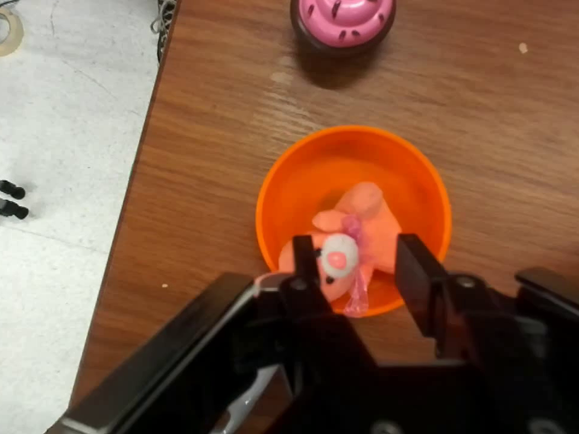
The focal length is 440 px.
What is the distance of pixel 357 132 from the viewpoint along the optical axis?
0.209 meters

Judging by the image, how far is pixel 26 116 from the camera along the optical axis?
1029 mm

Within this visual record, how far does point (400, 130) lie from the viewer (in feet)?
0.778

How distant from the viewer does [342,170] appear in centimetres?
22.7

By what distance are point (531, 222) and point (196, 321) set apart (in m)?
0.197

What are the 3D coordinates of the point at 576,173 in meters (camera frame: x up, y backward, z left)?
(0.023, -0.232, -0.148)

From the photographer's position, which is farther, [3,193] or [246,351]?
[3,193]

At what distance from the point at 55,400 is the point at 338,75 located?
1064 mm

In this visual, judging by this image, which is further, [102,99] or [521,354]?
[102,99]

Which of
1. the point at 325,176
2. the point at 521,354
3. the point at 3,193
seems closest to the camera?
the point at 521,354

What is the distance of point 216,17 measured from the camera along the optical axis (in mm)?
245

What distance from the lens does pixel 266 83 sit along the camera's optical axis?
0.242m

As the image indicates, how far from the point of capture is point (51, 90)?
40.58 inches

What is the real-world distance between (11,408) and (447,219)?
3.762ft

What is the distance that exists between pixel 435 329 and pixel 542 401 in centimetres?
3.0

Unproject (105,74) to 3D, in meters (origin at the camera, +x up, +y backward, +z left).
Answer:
(0.335, -1.029, 0.430)

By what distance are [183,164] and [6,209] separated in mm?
907

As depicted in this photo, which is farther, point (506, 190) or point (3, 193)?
point (3, 193)

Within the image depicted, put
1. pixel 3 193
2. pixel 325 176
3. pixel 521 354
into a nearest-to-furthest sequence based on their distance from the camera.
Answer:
pixel 521 354
pixel 325 176
pixel 3 193

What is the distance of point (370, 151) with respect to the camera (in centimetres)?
21.9

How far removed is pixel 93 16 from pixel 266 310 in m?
1.141

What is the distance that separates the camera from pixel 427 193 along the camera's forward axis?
215 mm

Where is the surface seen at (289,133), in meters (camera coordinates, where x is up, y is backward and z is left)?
(0.046, -0.241, 0.000)
